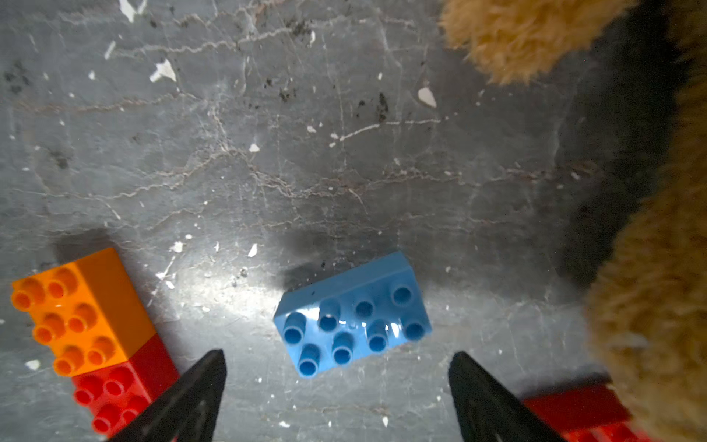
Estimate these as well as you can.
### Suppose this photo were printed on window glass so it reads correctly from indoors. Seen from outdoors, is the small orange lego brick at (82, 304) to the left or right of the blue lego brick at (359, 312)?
right

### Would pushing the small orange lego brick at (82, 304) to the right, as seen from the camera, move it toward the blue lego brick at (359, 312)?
yes

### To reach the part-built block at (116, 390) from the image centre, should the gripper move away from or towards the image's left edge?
towards

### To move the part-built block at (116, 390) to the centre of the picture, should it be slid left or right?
right

